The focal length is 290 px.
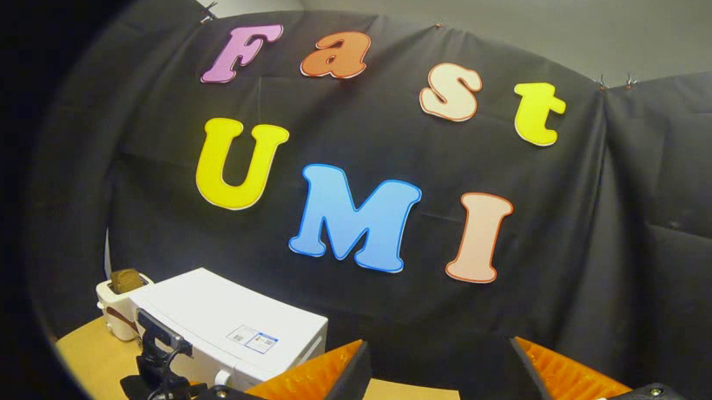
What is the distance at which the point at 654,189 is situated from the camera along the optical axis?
44.5 centimetres

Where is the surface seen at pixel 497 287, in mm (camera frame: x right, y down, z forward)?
(398, 288, 686)

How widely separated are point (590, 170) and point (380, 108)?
2.403 feet

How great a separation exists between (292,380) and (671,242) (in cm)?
87.4

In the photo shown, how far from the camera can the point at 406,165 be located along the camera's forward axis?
74.5 cm

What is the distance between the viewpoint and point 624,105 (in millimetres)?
597

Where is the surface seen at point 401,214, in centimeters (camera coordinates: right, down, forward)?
(12.1, 4.4, 72.9)

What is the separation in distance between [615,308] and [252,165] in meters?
1.20

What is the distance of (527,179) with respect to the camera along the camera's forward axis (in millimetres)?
714

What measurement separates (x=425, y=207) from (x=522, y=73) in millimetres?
656

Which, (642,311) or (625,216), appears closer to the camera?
(642,311)

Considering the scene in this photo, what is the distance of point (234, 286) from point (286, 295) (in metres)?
0.17

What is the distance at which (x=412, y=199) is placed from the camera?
730 millimetres

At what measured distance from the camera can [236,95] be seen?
0.81 m

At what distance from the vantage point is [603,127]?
68.9 centimetres

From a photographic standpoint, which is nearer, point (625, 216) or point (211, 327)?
point (211, 327)

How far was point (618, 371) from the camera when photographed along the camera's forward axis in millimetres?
367

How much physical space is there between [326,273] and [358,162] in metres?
0.35

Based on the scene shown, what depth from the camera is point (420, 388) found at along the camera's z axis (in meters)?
0.59

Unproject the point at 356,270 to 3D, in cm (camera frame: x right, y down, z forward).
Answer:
(-0.4, 21.2, 72.8)

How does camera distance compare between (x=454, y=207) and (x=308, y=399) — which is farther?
(x=454, y=207)

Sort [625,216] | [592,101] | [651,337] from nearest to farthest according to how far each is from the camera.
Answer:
[651,337]
[625,216]
[592,101]

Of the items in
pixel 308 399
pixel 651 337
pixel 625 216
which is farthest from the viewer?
pixel 625 216
